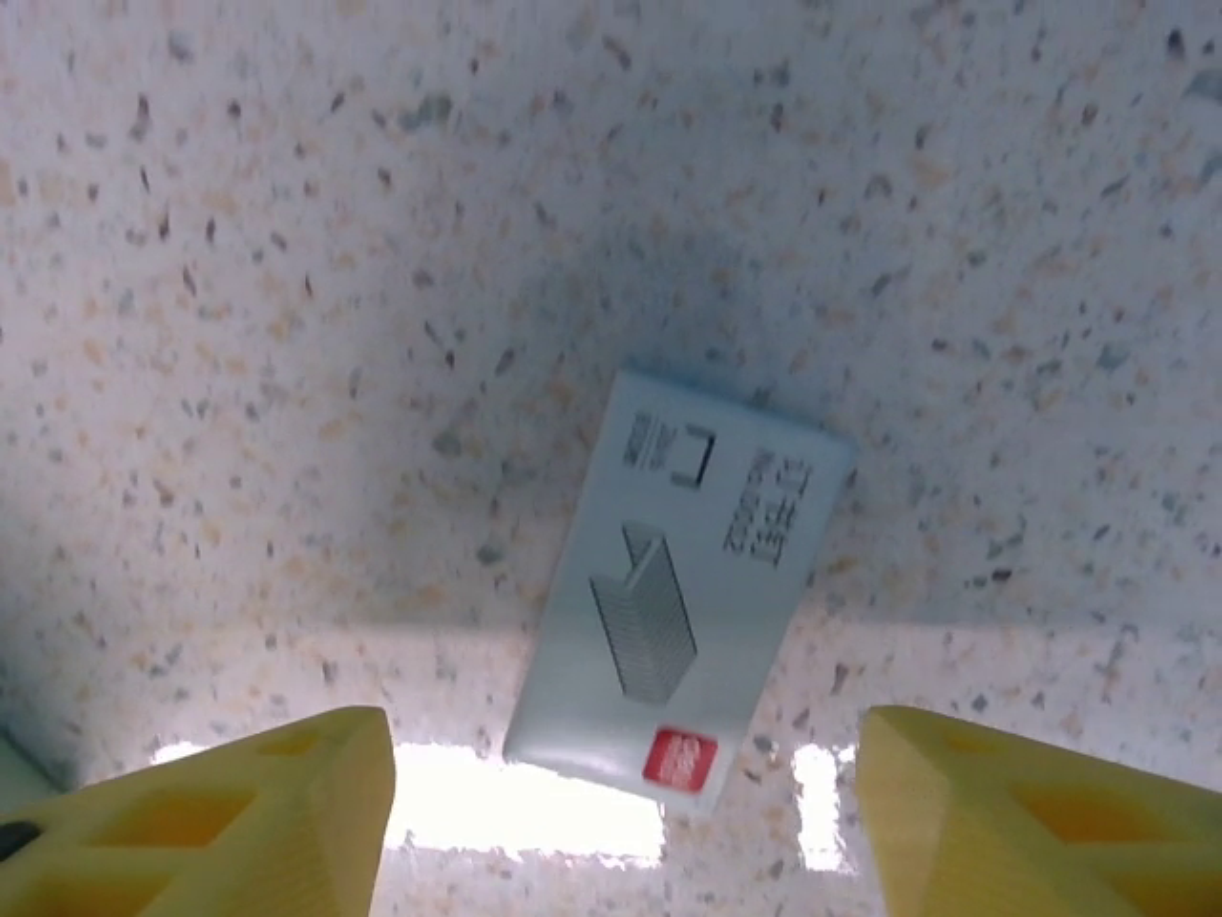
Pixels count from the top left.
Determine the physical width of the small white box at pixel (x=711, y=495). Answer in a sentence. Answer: The real-world width of the small white box at pixel (x=711, y=495) is close to 1.2 inches.
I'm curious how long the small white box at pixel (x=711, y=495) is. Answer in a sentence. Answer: The estimated length of the small white box at pixel (x=711, y=495) is 2.1 inches.
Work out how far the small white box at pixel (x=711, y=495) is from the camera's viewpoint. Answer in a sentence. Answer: The small white box at pixel (x=711, y=495) has a depth from the camera of 3.6 inches.
